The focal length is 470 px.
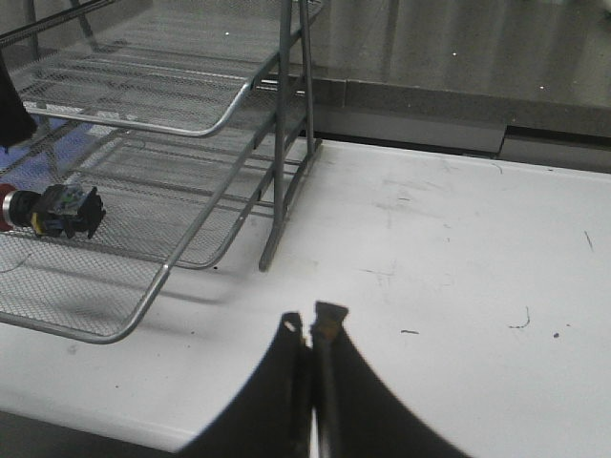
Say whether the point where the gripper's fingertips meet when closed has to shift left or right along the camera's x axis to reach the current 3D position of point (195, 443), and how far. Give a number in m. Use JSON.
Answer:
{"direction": "left", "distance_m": 0.018}

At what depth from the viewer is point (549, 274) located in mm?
485

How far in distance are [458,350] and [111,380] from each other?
287 mm

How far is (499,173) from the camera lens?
640 millimetres

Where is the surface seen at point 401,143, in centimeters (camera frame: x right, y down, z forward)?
(14.5, -10.9, 68.8)

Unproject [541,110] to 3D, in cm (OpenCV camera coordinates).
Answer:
(30.6, -13.8, 60.6)

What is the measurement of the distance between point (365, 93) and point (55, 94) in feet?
1.247

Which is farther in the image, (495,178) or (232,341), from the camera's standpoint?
(495,178)

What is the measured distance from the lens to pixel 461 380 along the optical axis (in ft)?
1.254

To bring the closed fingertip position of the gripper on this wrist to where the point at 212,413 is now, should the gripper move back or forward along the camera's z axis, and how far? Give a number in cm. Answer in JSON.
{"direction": "forward", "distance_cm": 23.7}

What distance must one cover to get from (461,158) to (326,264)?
0.302 meters

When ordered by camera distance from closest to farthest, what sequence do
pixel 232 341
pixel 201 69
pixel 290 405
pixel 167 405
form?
pixel 290 405
pixel 167 405
pixel 232 341
pixel 201 69

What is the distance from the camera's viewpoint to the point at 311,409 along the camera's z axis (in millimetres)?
98

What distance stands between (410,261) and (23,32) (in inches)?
18.11

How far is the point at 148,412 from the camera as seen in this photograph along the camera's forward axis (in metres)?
0.352

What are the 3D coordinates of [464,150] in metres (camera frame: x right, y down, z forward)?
(0.231, -0.097, 0.675)

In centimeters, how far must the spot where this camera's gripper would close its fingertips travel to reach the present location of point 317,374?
2.6

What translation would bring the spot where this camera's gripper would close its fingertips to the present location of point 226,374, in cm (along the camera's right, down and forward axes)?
(-6.4, 9.5, 26.5)

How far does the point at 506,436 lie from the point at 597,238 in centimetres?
29.7

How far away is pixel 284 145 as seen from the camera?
47.5cm

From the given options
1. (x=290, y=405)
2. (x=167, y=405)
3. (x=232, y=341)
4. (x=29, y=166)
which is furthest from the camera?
(x=29, y=166)

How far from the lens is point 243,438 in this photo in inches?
2.58

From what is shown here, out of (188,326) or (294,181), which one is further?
(294,181)

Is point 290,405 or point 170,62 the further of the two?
point 170,62

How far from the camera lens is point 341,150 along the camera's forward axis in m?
0.683

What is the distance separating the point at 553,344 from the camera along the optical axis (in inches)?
16.24

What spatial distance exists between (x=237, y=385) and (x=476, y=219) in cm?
34.2
